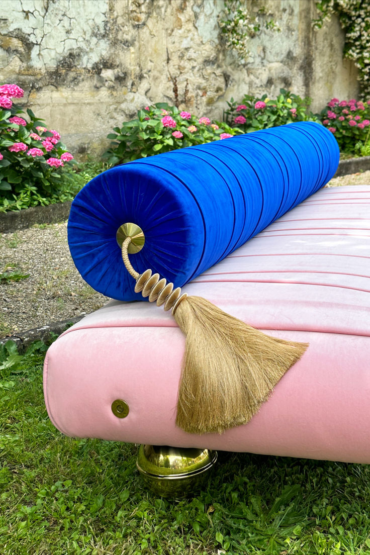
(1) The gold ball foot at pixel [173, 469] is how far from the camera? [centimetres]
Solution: That's 148.4 cm.
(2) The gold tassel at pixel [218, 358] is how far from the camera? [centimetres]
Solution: That's 134.2 cm.
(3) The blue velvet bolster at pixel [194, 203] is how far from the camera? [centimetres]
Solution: That's 146.7 cm.
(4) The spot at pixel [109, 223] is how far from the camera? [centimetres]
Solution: That's 148.7 cm.
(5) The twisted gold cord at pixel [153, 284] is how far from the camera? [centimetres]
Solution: That's 142.2 cm.
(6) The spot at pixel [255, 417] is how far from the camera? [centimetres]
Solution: That's 132.7 cm.
